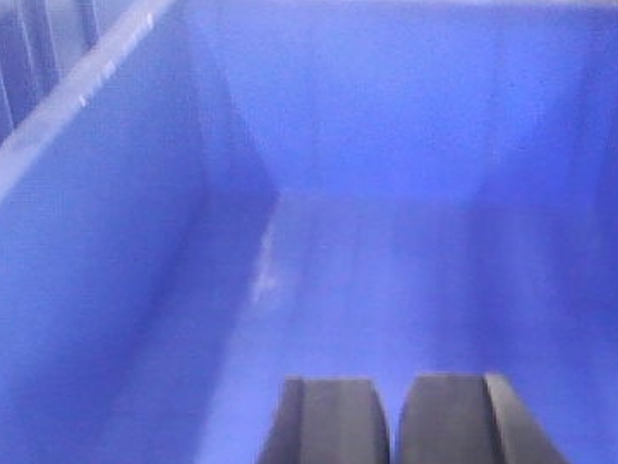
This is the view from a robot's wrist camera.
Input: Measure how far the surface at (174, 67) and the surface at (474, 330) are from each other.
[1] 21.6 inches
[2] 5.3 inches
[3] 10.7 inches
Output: 3
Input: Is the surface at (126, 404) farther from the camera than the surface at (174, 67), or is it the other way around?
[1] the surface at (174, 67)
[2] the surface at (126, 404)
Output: 1
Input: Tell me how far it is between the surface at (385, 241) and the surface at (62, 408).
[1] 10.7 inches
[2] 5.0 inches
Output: 1
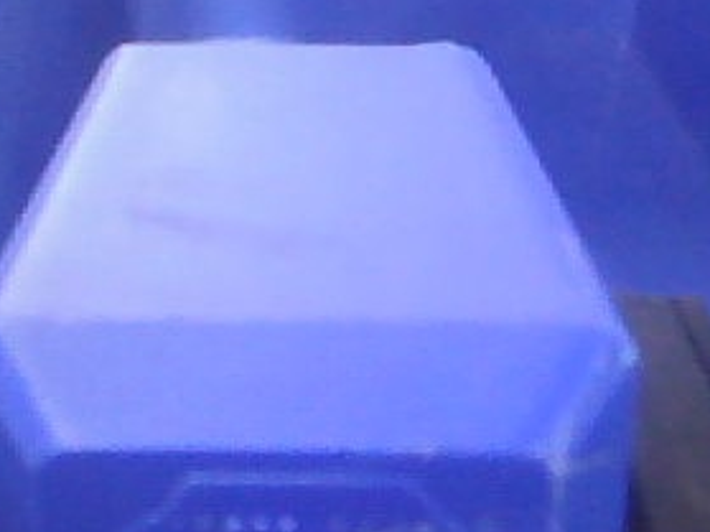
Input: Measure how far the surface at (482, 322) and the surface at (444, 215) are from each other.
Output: 0.6 inches
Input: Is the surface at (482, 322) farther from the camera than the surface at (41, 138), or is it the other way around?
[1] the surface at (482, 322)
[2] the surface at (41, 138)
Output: 2
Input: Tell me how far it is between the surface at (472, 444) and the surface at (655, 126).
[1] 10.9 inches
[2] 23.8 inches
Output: 2
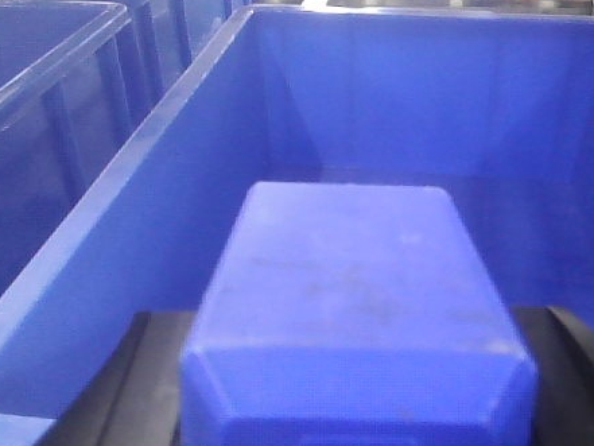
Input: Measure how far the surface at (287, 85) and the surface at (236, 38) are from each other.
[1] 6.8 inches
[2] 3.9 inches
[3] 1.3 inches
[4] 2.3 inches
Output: 2
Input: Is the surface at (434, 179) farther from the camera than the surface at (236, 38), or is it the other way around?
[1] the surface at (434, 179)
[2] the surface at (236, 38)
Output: 1
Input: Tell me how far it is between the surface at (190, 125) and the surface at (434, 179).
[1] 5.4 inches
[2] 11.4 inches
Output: 2
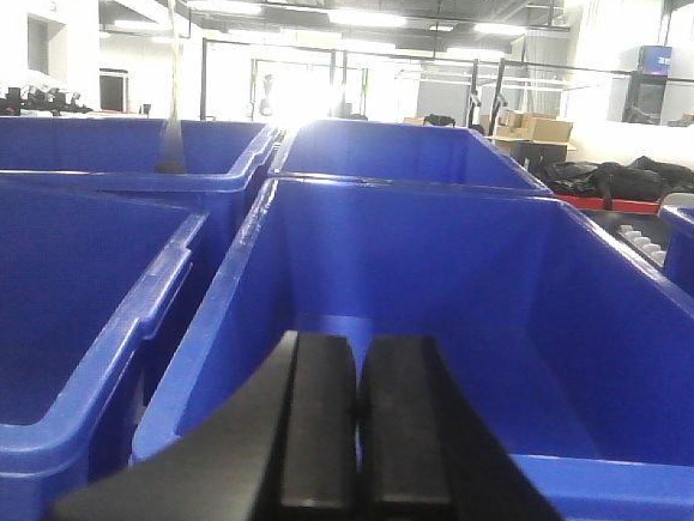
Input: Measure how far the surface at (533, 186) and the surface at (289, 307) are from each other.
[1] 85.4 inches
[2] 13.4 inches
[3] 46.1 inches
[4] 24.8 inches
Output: 2
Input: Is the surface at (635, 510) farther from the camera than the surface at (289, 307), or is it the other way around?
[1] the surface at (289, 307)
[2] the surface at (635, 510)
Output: 1
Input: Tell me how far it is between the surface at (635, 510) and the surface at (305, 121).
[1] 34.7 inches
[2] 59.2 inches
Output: 1
